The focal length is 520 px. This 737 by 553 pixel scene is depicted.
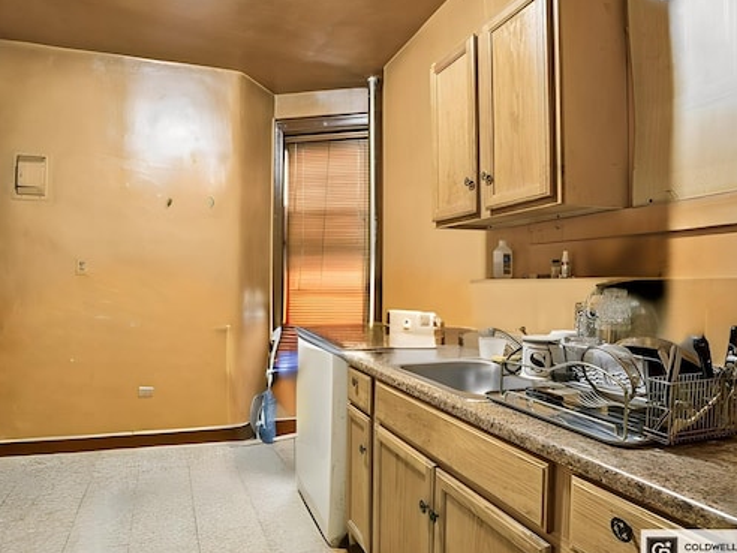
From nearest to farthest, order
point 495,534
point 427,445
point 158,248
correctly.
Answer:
1. point 495,534
2. point 427,445
3. point 158,248

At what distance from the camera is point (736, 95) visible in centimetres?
133

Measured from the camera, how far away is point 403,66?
3.33 meters

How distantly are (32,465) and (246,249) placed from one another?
6.18 ft

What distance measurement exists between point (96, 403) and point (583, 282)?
3038 millimetres

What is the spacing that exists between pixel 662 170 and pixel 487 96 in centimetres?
63

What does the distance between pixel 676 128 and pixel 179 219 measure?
116 inches

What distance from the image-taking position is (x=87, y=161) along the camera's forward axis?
331cm

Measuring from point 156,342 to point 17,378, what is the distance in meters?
0.86

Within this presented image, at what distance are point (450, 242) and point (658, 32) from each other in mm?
1365

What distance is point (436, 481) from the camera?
1368mm

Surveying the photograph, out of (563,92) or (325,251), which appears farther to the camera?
(325,251)

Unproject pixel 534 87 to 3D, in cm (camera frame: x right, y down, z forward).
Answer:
(50, -57, 164)

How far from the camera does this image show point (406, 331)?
275cm

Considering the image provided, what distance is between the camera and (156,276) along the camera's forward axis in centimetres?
347

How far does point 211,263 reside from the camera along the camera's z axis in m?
3.59

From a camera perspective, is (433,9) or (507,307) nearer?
(507,307)

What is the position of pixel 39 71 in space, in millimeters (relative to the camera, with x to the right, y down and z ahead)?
(-2086, -1300, 3221)

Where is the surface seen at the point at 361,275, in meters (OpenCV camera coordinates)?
(-0.06, -0.01, 3.99)

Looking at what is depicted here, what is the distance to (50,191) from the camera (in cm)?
323

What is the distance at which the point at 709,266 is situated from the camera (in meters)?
1.40

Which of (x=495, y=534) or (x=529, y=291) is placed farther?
(x=529, y=291)

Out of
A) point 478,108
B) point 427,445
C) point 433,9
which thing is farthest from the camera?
point 433,9
